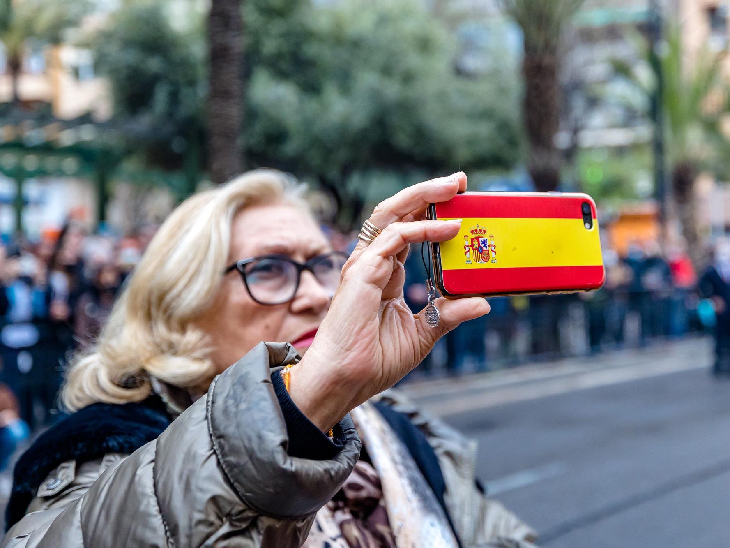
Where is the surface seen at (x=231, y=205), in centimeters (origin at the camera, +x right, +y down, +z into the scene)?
(-38, -19, 215)

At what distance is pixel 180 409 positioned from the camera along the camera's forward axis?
180 centimetres

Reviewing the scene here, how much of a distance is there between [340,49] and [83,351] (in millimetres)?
18770

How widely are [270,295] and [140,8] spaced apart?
1830 centimetres

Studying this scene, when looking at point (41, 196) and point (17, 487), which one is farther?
point (41, 196)

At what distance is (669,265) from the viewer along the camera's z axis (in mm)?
16280

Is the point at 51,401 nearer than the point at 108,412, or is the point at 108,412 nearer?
the point at 108,412

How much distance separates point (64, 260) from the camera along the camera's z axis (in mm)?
8360

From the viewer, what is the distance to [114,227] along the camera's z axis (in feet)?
99.2

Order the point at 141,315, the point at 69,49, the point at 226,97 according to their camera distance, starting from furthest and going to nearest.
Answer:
the point at 69,49, the point at 226,97, the point at 141,315

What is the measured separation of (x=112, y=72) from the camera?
61.3 ft

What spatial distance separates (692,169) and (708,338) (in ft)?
18.0

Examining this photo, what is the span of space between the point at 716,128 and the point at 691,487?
69.2 feet

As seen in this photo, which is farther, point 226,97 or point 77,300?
point 226,97

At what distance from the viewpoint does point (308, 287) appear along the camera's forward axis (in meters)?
2.18

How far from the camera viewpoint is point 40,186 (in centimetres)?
2905

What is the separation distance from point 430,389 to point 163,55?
12209 millimetres

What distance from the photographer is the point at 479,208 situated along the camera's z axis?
1.42 meters

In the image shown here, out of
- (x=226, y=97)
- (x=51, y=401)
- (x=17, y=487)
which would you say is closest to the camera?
(x=17, y=487)

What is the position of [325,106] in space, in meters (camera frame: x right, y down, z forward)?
(-1.01, -4.27, 19.46)

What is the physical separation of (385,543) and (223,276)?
81cm

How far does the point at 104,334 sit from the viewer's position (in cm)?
215

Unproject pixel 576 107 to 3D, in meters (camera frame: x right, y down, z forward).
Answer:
(7.85, -6.18, 28.36)
